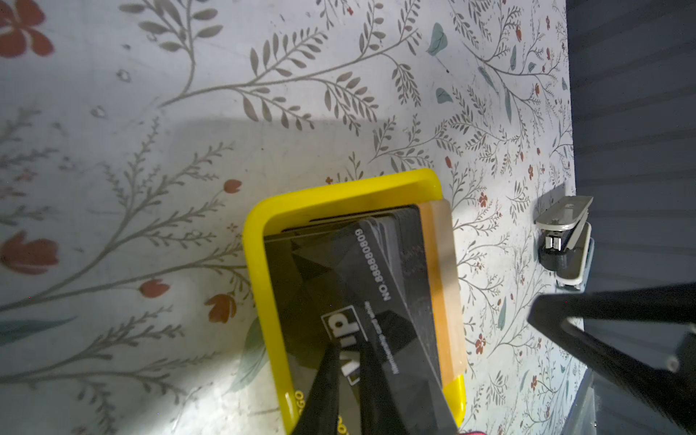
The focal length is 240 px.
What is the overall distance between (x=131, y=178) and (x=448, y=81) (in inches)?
8.33

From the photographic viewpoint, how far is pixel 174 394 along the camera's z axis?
9.0cm

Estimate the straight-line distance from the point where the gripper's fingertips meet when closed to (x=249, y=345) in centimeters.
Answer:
4.4

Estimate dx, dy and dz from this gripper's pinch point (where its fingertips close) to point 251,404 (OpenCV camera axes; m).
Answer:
(-0.042, 0.026, 0.011)

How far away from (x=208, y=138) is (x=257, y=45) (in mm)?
46

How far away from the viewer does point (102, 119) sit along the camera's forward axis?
3.10 inches

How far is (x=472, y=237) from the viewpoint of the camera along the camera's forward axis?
0.218 m

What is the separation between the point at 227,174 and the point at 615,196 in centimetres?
61.7

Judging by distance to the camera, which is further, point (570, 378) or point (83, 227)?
point (570, 378)

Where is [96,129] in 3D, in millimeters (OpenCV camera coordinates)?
(-80, -26, 78)

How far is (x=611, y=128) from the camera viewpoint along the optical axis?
0.415 metres

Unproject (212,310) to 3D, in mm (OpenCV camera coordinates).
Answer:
(-54, 35, 97)

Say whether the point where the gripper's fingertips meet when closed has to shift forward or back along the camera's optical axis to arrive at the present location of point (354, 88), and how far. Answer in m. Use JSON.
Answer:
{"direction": "forward", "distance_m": 0.045}

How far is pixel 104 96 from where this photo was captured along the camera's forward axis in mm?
79

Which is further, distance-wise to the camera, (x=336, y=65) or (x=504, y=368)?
(x=504, y=368)

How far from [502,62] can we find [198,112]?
29.4 cm

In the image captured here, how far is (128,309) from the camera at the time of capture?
8.2 cm

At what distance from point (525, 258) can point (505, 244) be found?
58mm

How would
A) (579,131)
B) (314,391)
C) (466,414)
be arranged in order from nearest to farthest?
(314,391)
(466,414)
(579,131)

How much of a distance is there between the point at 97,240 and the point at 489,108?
0.291 metres

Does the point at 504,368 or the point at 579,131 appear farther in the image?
the point at 579,131

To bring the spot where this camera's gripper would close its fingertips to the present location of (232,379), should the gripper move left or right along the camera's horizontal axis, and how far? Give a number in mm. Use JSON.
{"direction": "left", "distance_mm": 48}

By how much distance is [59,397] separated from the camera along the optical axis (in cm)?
7.3

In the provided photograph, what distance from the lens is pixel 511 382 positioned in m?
0.269

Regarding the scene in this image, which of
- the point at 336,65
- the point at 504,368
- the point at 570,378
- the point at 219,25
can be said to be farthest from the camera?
the point at 570,378

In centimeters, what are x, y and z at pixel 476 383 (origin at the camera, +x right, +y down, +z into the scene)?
(11.9, 14.2, 22.3)

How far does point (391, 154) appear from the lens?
0.516 feet
